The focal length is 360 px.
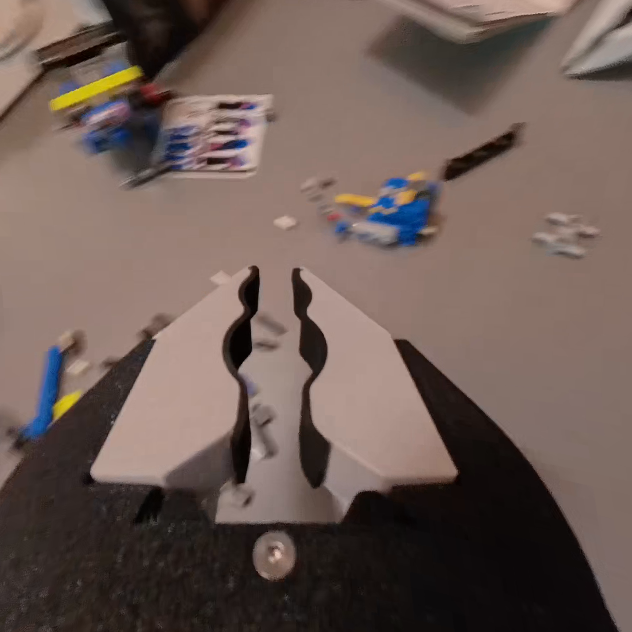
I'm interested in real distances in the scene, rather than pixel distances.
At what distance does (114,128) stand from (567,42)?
0.326m

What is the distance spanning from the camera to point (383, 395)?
0.083 meters

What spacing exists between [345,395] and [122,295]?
216mm

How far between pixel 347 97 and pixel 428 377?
262 mm

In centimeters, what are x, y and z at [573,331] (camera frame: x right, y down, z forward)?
(13.9, 0.8, 21.5)

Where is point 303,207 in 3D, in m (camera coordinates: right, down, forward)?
(-0.011, -0.077, 0.251)

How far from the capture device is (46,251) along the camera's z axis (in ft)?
0.833

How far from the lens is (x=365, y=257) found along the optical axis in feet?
0.776

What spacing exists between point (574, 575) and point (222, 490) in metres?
0.177

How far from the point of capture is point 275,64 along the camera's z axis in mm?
293

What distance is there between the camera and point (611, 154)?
0.246 metres

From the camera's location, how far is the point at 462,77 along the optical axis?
0.897 feet

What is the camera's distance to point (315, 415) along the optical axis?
76mm

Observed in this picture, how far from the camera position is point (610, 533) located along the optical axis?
18.6 centimetres

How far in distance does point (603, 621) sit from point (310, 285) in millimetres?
94

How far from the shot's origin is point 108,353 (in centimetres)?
22.7

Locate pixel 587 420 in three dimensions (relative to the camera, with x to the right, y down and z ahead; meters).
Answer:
(0.137, 0.053, 0.201)

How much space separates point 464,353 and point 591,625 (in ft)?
0.559
